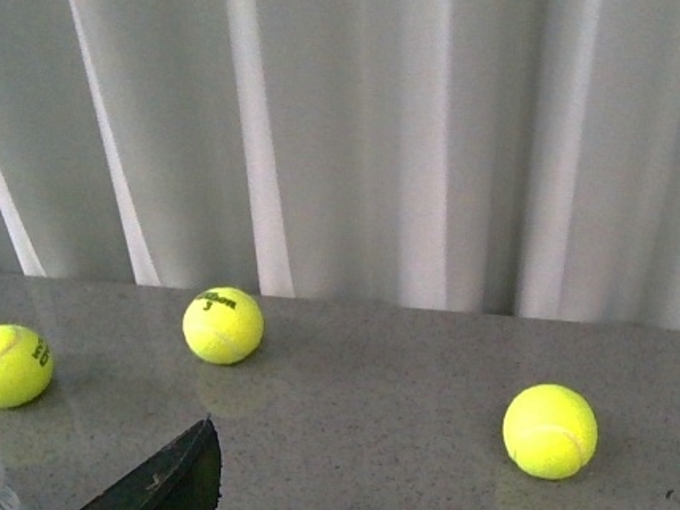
Prompt: Would you mind estimating how wide the tennis ball located at <550, 426> is? Use inches. Answer in a sentence.
Response: The tennis ball located at <550, 426> has a width of 2.6 inches.

Prompt: What is the distance between the camera and the tennis ball located at <550, 426>? Use inches. Answer in a sentence.
Response: From the lens, the tennis ball located at <550, 426> is about 17.5 inches away.

